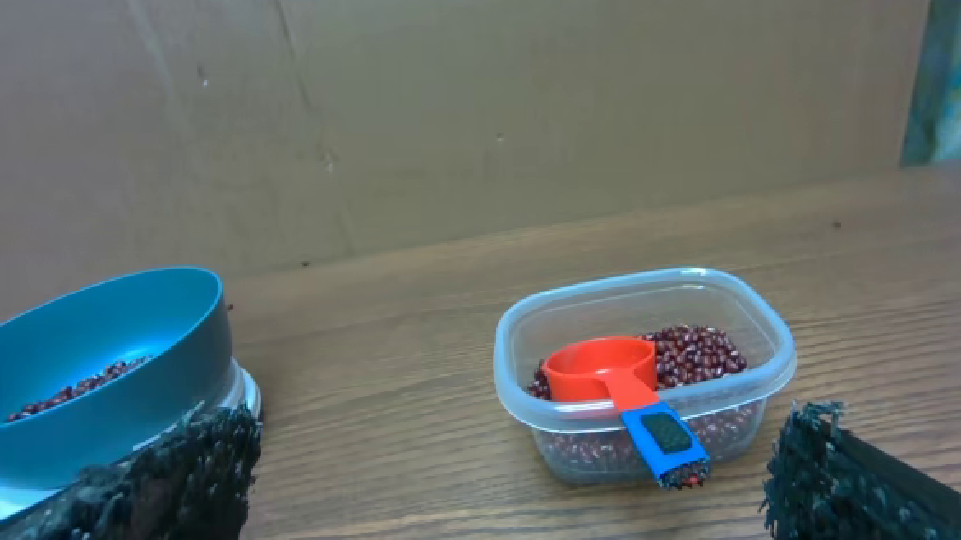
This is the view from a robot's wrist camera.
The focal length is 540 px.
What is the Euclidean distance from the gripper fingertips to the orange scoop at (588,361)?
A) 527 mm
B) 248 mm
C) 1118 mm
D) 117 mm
B)
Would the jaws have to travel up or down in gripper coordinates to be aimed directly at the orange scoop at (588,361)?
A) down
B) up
A)
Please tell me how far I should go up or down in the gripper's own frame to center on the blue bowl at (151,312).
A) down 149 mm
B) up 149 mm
A)
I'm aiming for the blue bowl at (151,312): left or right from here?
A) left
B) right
A)
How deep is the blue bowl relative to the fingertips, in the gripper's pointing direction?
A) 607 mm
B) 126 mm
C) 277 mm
C)
